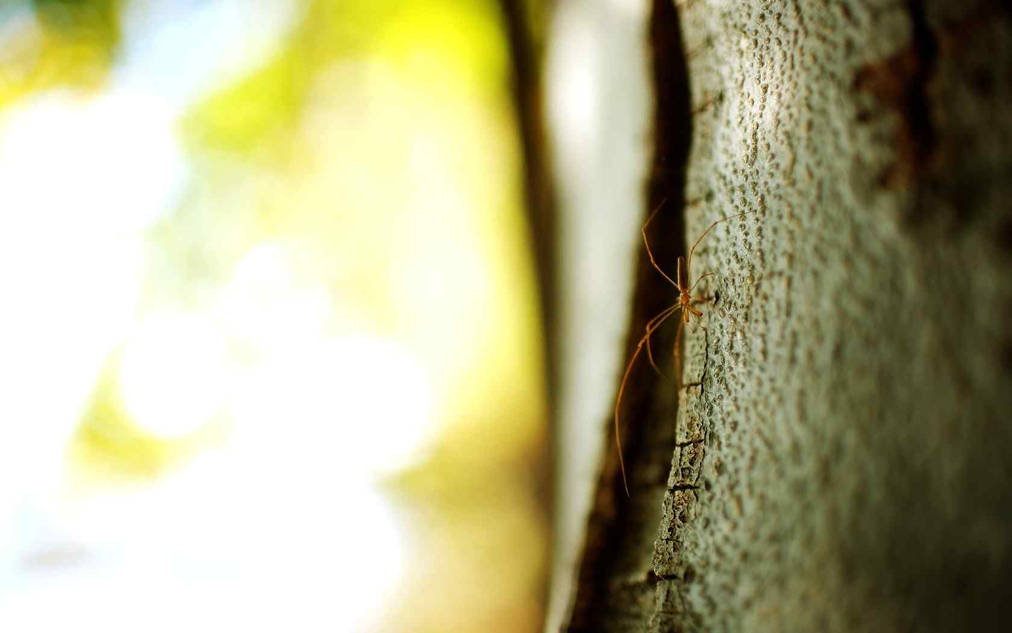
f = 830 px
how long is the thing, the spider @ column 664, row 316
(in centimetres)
7.0
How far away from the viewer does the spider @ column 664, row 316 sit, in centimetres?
21.5
